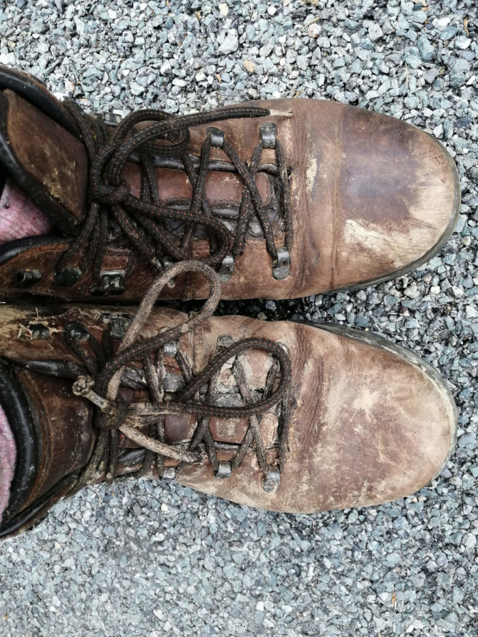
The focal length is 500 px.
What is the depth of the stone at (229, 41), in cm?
33.1
